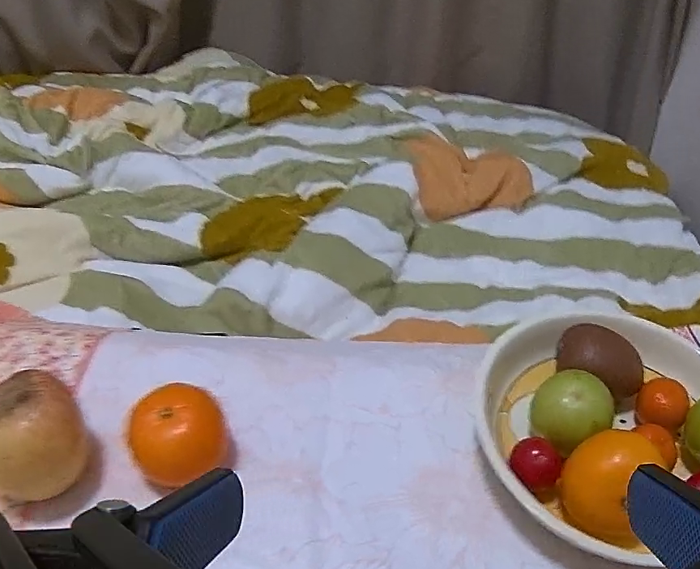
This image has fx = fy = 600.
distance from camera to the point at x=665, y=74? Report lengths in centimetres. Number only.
121.9
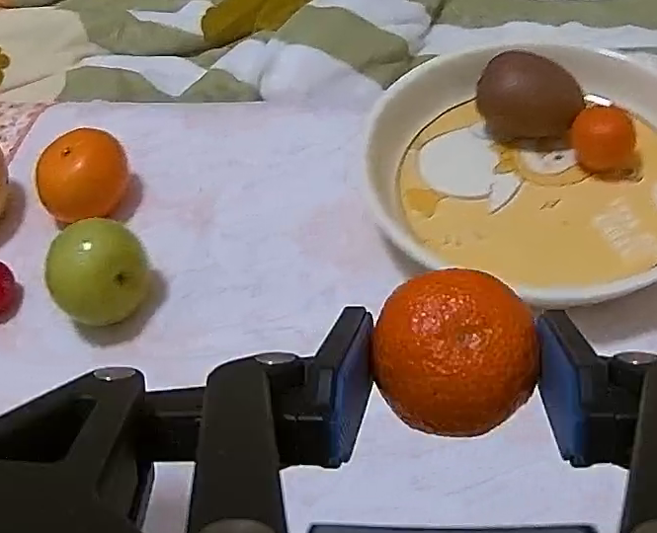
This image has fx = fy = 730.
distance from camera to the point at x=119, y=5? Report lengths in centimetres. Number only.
94.8
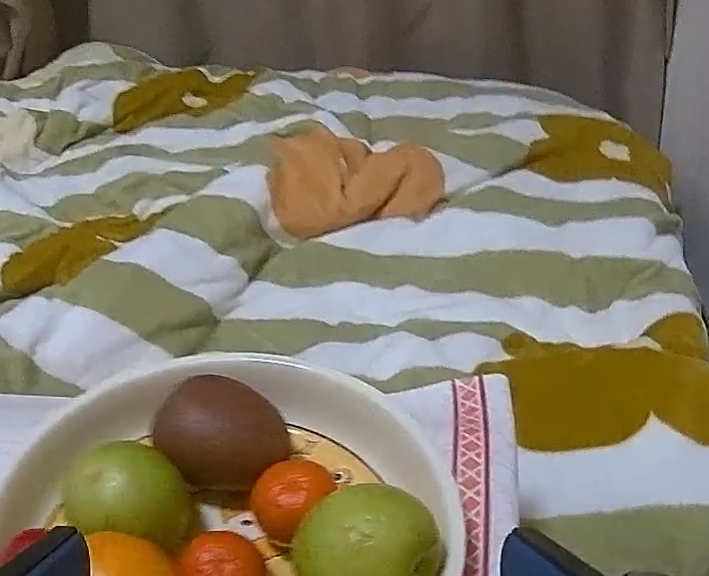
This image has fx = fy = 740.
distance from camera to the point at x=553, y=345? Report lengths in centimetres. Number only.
68.2
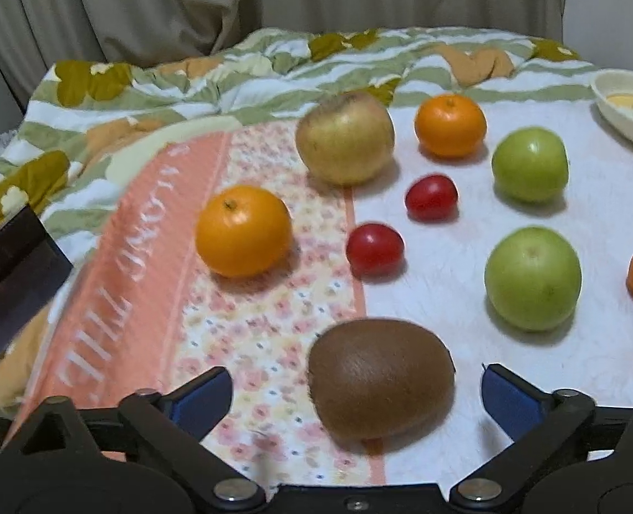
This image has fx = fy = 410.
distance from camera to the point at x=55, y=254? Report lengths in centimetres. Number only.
65.5
